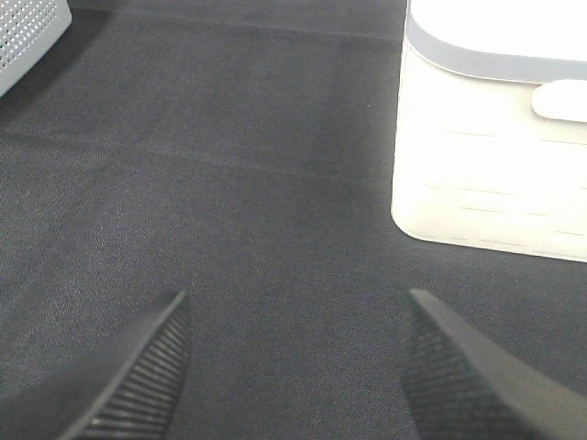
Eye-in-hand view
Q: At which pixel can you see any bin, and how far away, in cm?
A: (486, 175), 34.8 cm
